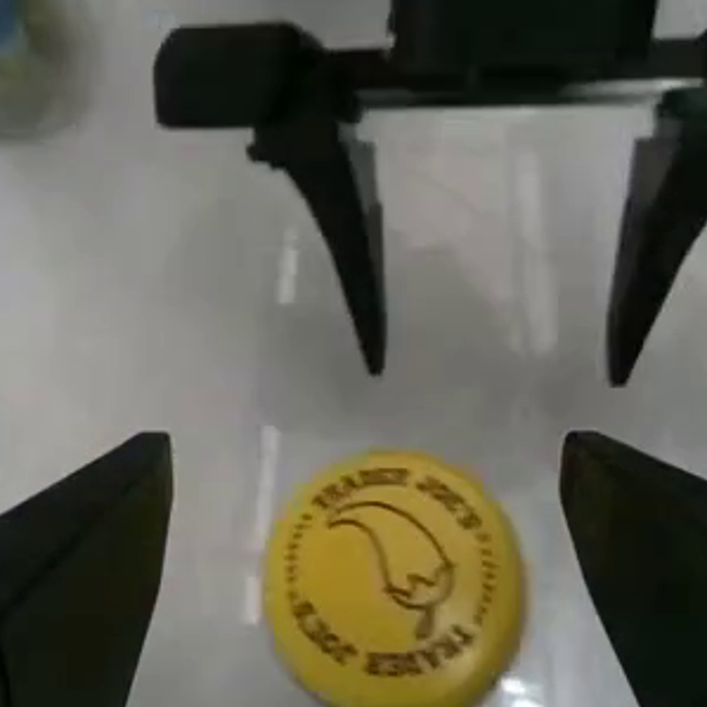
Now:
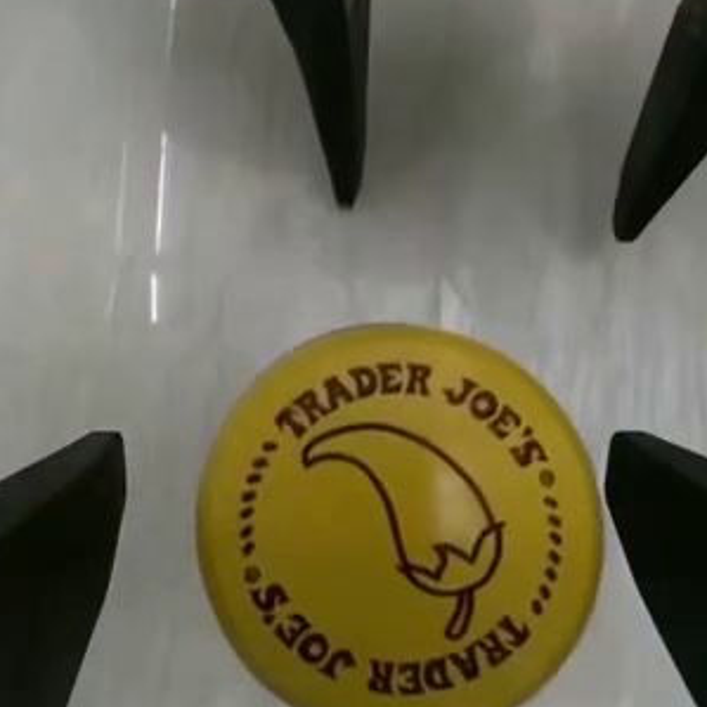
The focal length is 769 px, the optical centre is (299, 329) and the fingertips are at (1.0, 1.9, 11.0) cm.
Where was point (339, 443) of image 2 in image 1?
[350, 513]
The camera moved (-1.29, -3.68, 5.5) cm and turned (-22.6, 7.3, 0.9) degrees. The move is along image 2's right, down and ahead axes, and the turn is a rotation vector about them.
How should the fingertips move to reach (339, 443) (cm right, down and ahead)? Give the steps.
Match in image 1: (350, 513)
Lens distortion: small
Without the rotation = (350, 513) rotated by (22.6, -7.3, -0.9) degrees = (251, 205)
Shift in y = 205 - 443 = -238 px
Pixels from centre = 205 - 329 = -124 px
Depth = (focal length * move down - pixels from centre * move ahead) / shift = (769 * (-3.68) - (-124) * 5.5) / (-238) = (-2829.92 - (-682)) / (-238) = -2147.92 / (-238) = 9.0 cm
Right of the camera = (x - centre x) * depth / focal length = (339 - 299) * 9.0 / 769 = 0.5 cm
Down from the camera = (y - centre y) * depth / focal length = (443 - 329) * 9.0 / 769 = 1.3 cm
Offset = (right, down, depth) - fingertips = (0.5, 1.3, 9.0) - (1.0, 1.9, 11.0) = (-0.5, -0.6, -2.0) cm
Between the fingers? maybe
